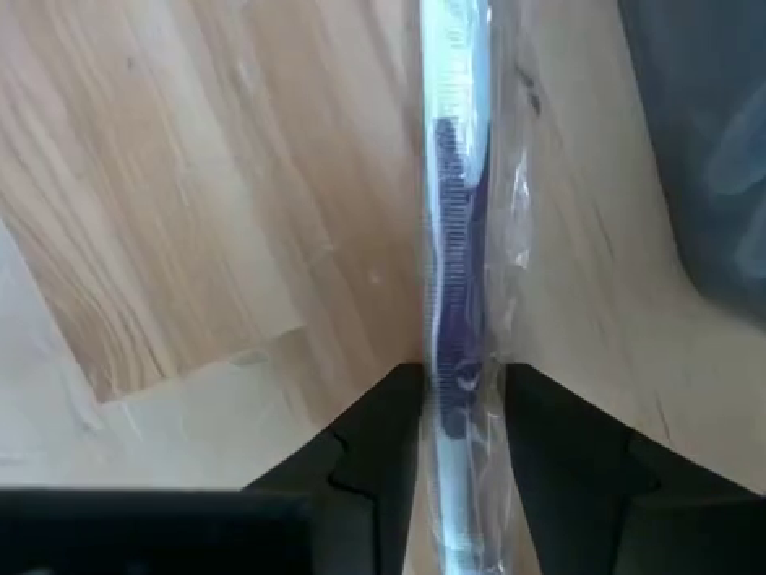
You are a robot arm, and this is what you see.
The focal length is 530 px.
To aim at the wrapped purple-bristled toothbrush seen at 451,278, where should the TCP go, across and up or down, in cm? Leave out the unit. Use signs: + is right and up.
-0.3, 2.2
